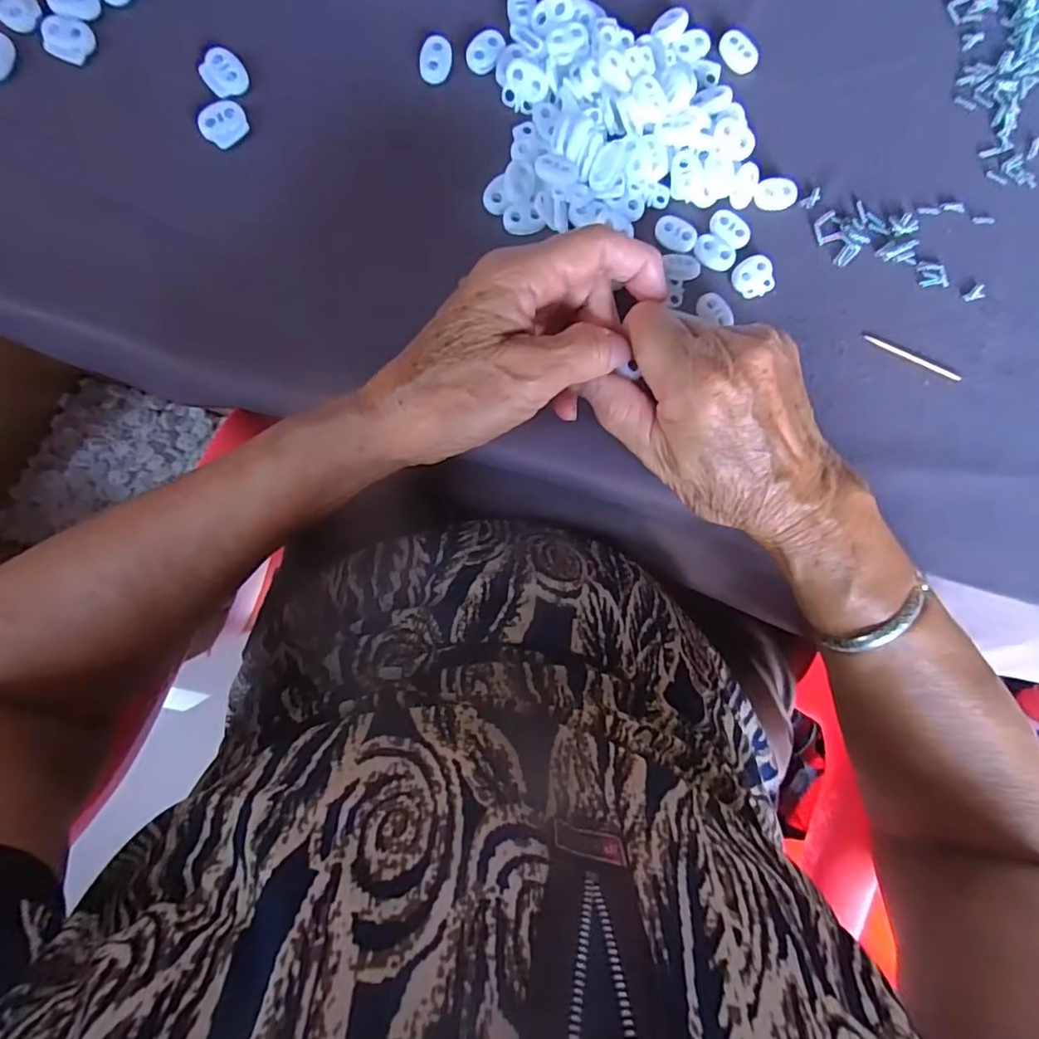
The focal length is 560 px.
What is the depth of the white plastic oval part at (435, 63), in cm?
28.6
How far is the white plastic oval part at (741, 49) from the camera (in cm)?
30.0
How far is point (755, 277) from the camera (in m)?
0.295
